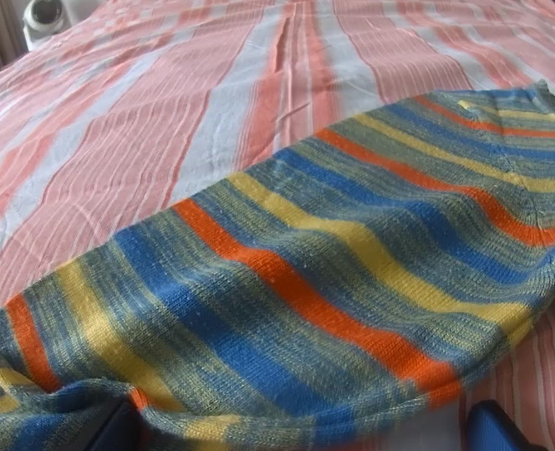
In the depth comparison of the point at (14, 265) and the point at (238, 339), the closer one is the point at (238, 339).
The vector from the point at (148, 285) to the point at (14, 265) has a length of seven centimetres.
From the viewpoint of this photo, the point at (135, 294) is twelve centimetres away.
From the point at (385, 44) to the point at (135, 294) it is thirty-two centimetres.
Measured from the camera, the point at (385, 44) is thirty-three centimetres away.
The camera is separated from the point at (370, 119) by nineteen centimetres.
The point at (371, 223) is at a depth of twelve centimetres.
